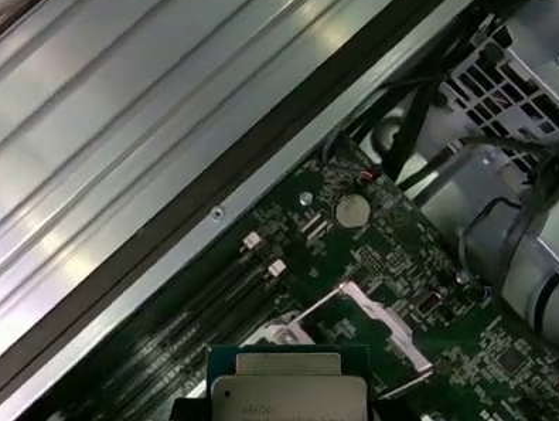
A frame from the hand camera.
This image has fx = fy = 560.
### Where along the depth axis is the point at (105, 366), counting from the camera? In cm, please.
The distance between the lens and the point at (105, 366) is 32.3 centimeters.

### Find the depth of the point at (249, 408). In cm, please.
The point at (249, 408) is at a depth of 14.6 centimeters.

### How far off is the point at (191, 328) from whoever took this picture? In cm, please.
Seen from the camera, the point at (191, 328) lies at a depth of 32.5 centimeters.

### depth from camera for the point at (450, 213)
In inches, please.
Seen from the camera, the point at (450, 213) lies at a depth of 13.7 inches.

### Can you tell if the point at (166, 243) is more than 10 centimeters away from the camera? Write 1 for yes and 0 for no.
1

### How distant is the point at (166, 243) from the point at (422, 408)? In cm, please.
The point at (422, 408) and the point at (166, 243) sit about 21.3 centimeters from each other.

